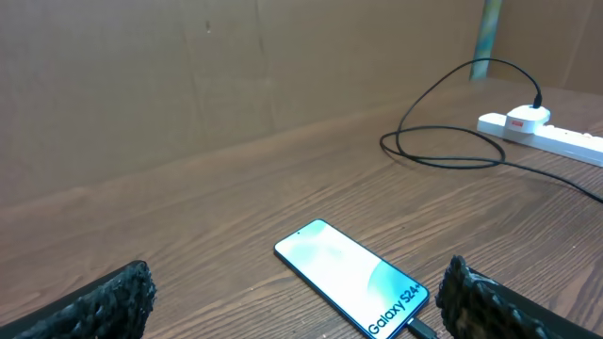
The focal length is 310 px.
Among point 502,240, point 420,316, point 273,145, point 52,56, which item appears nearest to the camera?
point 420,316

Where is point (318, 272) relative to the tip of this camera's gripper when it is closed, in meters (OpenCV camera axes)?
(0.018, 0.070, 0.215)

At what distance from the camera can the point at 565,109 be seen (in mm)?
665

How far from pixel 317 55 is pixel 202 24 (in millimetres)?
246

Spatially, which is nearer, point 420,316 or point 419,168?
point 420,316

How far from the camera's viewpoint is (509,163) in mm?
478

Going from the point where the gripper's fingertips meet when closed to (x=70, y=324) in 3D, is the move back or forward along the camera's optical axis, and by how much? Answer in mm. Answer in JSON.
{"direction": "back", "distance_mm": 32}

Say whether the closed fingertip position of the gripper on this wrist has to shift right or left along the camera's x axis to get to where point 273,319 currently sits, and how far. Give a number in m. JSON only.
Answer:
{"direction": "left", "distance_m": 0.025}

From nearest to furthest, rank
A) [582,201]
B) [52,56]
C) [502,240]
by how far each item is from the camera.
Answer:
[502,240] → [582,201] → [52,56]

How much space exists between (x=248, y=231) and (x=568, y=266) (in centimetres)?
34.6

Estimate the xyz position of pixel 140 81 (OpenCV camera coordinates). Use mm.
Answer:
(-276, -153, 521)

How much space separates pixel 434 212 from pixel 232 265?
259 mm

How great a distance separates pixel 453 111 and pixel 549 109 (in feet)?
0.659

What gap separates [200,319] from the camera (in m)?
0.283

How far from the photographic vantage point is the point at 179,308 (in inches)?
11.60

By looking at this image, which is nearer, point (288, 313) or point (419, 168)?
point (288, 313)

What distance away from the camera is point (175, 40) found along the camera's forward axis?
525 mm

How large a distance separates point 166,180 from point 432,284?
441mm

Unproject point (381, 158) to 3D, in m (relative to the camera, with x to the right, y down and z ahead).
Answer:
(0.137, -0.021, 0.532)

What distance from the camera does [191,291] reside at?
1.022 feet

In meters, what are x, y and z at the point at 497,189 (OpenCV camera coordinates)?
(0.273, 0.027, 0.426)

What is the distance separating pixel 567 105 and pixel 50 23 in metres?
0.995

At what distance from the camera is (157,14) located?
498 millimetres

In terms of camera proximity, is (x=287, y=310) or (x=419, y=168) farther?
(x=419, y=168)

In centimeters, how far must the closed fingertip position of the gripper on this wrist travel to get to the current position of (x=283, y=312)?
21.2

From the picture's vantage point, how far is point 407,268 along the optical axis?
0.317 metres

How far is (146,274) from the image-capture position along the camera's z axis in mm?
93
